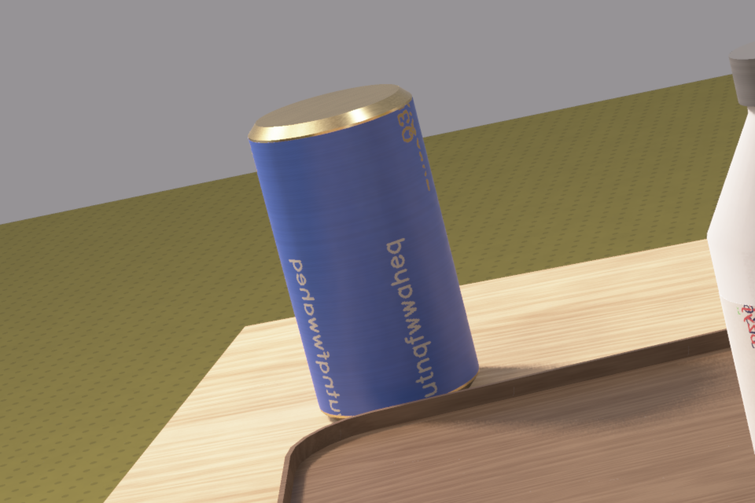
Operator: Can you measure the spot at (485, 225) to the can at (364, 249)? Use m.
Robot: It's about 3.66m.
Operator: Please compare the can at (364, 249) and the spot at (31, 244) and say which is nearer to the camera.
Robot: It looks like the can at (364, 249) is nearer.
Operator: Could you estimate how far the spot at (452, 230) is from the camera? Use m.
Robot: Depth: 4.61m.
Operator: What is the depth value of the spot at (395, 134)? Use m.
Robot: Maybe 0.93m.
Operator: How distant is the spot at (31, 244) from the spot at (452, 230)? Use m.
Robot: About 1.30m apart.
